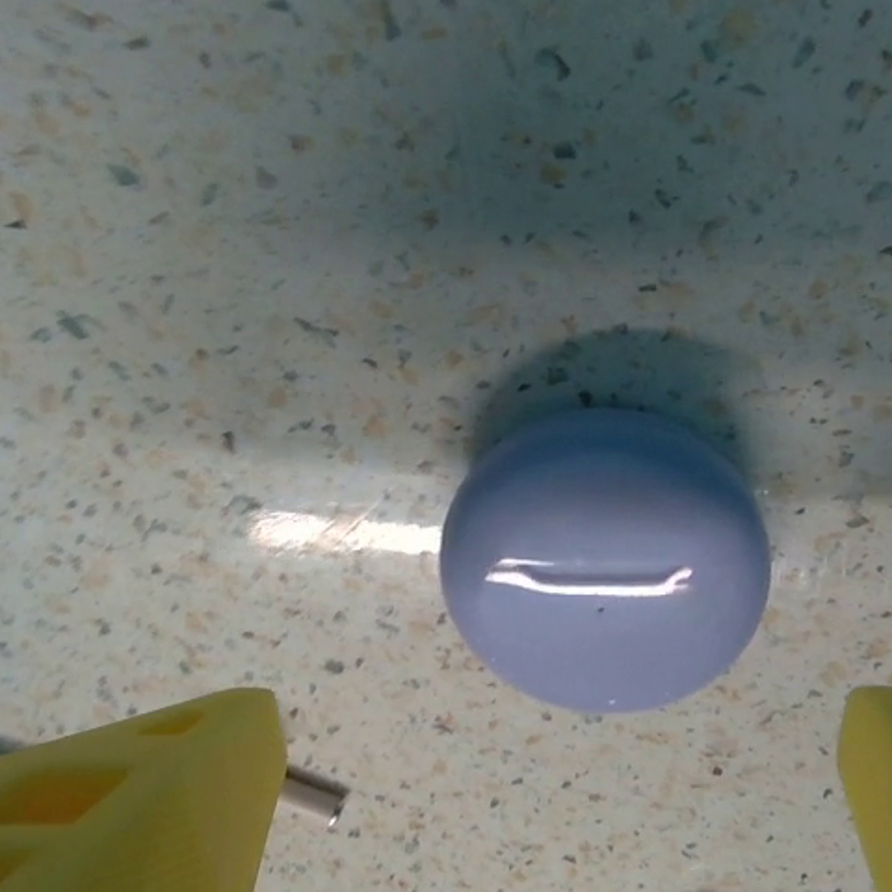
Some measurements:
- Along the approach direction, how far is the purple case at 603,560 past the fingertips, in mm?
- 16 millimeters
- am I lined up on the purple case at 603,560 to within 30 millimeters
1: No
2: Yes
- 2
